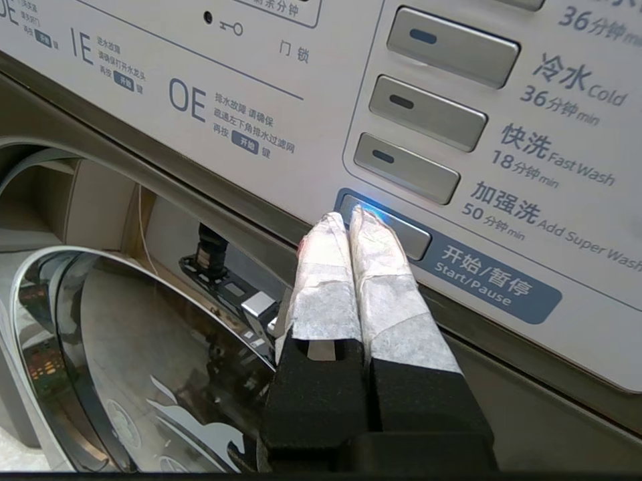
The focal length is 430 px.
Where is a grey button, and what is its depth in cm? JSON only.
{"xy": [439, 42], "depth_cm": 9.9}
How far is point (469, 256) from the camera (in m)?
0.121
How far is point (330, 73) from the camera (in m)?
0.117
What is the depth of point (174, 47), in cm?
14.1
